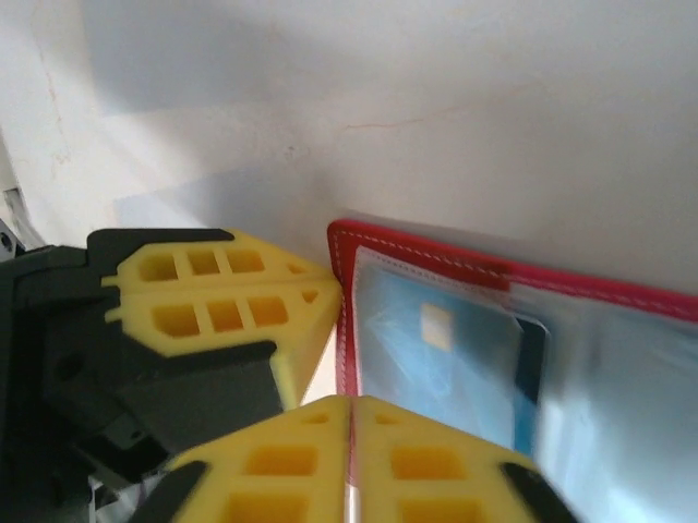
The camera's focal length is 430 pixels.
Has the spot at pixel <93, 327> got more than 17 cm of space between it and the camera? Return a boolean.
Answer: false
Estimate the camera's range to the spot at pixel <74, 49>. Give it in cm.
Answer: 23.1 cm from the camera.
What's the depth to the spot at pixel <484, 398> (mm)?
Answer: The camera is 109 mm from the spot at pixel <484, 398>.
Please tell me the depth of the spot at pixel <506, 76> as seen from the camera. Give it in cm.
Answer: Around 8.3 cm.
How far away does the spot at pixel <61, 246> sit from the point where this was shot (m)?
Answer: It's about 0.110 m away.
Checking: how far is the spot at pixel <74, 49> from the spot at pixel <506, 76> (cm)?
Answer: 24.6 cm or so.
